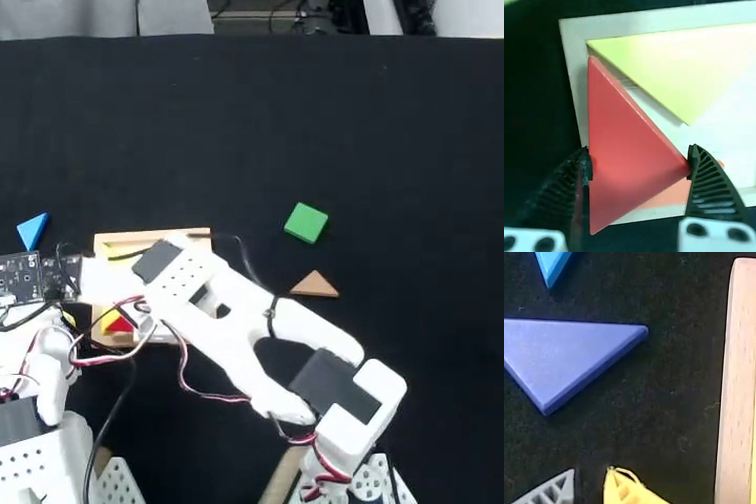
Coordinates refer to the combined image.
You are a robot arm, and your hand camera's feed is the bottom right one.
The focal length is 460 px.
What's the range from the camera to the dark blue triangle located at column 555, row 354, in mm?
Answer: 157mm or so.
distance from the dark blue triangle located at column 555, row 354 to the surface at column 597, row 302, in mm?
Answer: Roughly 30mm.
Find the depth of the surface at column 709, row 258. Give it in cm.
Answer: About 18.0cm.
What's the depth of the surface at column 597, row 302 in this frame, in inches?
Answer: Maybe 6.8in.
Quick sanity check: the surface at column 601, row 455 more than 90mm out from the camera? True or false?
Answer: True.
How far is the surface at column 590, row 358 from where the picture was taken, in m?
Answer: Approximately 0.156m.
